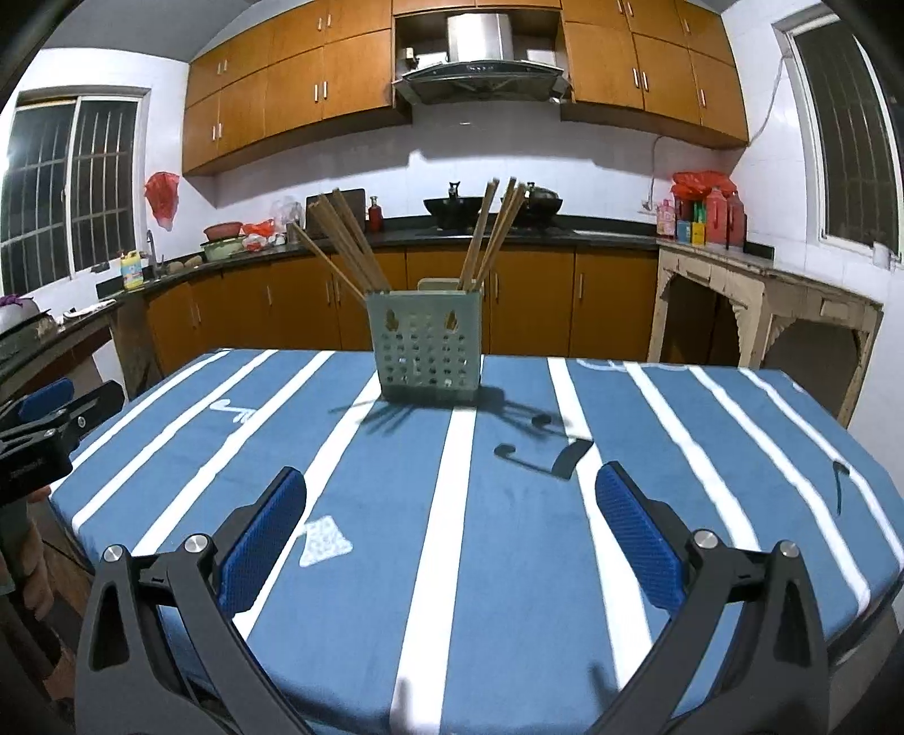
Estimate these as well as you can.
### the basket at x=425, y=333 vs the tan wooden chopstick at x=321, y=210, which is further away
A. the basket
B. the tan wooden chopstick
A. the basket

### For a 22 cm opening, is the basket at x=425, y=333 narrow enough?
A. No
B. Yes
B. Yes

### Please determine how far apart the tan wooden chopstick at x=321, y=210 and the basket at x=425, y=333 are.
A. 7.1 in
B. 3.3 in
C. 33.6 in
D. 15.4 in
A. 7.1 in

